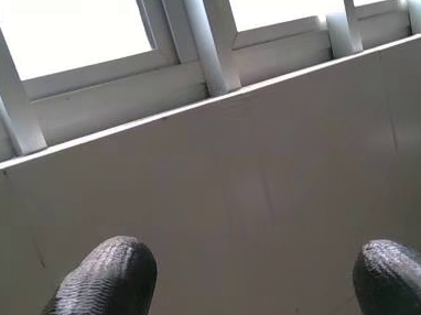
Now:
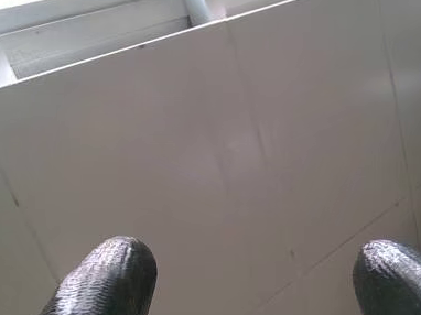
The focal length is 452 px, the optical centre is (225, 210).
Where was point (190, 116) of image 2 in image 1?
[205, 180]
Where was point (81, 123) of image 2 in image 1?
[104, 189]
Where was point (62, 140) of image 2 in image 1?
[86, 204]
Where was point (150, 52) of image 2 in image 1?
[171, 122]
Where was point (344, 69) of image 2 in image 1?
[351, 135]
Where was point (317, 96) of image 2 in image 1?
[325, 160]
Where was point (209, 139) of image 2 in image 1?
[223, 202]
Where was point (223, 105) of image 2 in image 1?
[236, 170]
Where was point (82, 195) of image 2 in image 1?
hidden
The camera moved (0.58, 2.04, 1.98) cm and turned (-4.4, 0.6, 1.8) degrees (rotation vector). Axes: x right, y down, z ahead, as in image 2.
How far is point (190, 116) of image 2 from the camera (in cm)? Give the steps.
Same point in image 1: (205, 180)
Lens distortion: small
With the camera's turn undone = (205, 180) rotated by (4.4, -0.6, -1.8) degrees = (199, 146)
Parallax in y = 146 - 116 = 30 px
Pixels from centre = 146 - 210 = -64 px
Depth = (focal length * move down - pixels from centre * move ahead) / parallax = (452 * 2.04 - (-64) * 1.98) / 30 = (922.08 - (-126.72)) / 30 = 1048.8 / 30 = 35.0 cm
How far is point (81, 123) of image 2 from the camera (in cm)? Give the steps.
Same point in image 1: (104, 189)
Lens distortion: small
With the camera's turn undone = (104, 189) rotated by (4.4, -0.6, -1.8) degrees = (97, 158)
Parallax in y = 158 - 123 = 35 px
Pixels from centre = 158 - 210 = -52 px
Depth = (focal length * move down - pixels from centre * move ahead) / parallax = (452 * 2.04 - (-52) * 1.98) / 35 = (922.08 - (-102.96)) / 35 = 1025.04 / 35 = 29.3 cm
